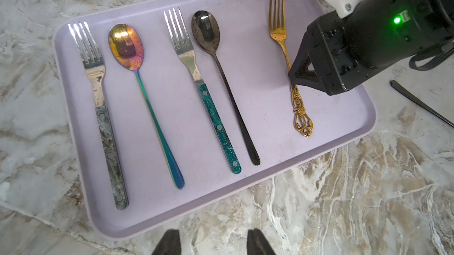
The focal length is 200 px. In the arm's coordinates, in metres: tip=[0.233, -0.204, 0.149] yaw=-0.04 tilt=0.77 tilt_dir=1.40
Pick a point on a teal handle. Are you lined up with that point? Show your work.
Teal handle: at (205, 93)
Where the gripper would land if lowered vertically: (202, 209)
Error right in the picture ≈ 0.001 m
Error up in the picture ≈ 0.129 m
Picture right, in the arm's axes = (cos(yaw), sin(yaw)) = (cos(-0.04), sin(-0.04)) = (0.999, -0.040)
Picture up, in the arm's axes = (-sin(yaw), cos(yaw)) = (0.040, 0.999)
Move = error right · picture right + error up · picture up = 0.001 · (0.999, -0.040) + 0.129 · (0.040, 0.999) = (0.006, 0.129) m
New position = tip + move = (0.233, -0.204) + (0.006, 0.129) = (0.239, -0.075) m
Length of the move = √(0.006² + 0.129²) = 0.129 m
Lined up (within 0.02 m)? 0.129 ≥ 0.02, so no
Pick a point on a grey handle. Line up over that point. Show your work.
Grey handle: at (106, 133)
Where the gripper would land if lowered vertically: (202, 209)
Error right in the picture ≈ -0.112 m
Error up in the picture ≈ 0.078 m
Picture right, in the arm's axes = (cos(yaw), sin(yaw)) = (cos(-0.04), sin(-0.04)) = (0.999, -0.040)
Picture up, in the arm's axes = (-sin(yaw), cos(yaw)) = (0.040, 0.999)
Move = error right · picture right + error up · picture up = -0.112 · (0.999, -0.040) + 0.078 · (0.040, 0.999) = (-0.109, 0.082) m
New position = tip + move = (0.233, -0.204) + (-0.109, 0.082) = (0.124, -0.122) m
Length of the move = √((-0.109)² + 0.082²) = 0.136 m
Already lined up (within 0.02 m)? 0.136 ≥ 0.02, so no
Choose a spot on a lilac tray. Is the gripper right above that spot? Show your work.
Lilac tray: at (342, 115)
Where the gripper would land if lowered vertically: (202, 209)
Error right in the picture ≈ 0.195 m
Error up in the picture ≈ 0.112 m
Picture right, in the arm's axes = (cos(yaw), sin(yaw)) = (cos(-0.04), sin(-0.04)) = (0.999, -0.040)
Picture up, in the arm's axes = (-sin(yaw), cos(yaw)) = (0.040, 0.999)
Move = error right · picture right + error up · picture up = 0.195 · (0.999, -0.040) + 0.112 · (0.040, 0.999) = (0.199, 0.104) m
New position = tip + move = (0.233, -0.204) + (0.199, 0.104) = (0.432, -0.100) m
Length of the move = √(0.199² + 0.104²) = 0.225 m
Lined up (within 0.02 m)? 0.225 ≥ 0.02, so no
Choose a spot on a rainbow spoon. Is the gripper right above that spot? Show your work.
Rainbow spoon: at (125, 44)
Where the gripper would land if lowered vertically: (202, 209)
Error right in the picture ≈ -0.100 m
Error up in the picture ≈ 0.183 m
Picture right, in the arm's axes = (cos(yaw), sin(yaw)) = (cos(-0.04), sin(-0.04)) = (0.999, -0.040)
Picture up, in the arm's axes = (-sin(yaw), cos(yaw)) = (0.040, 0.999)
Move = error right · picture right + error up · picture up = -0.100 · (0.999, -0.040) + 0.183 · (0.040, 0.999) = (-0.093, 0.187) m
New position = tip + move = (0.233, -0.204) + (-0.093, 0.187) = (0.140, -0.017) m
Length of the move = √((-0.093)² + 0.187²) = 0.209 m
Lined up (within 0.02 m)? 0.209 ≥ 0.02, so no
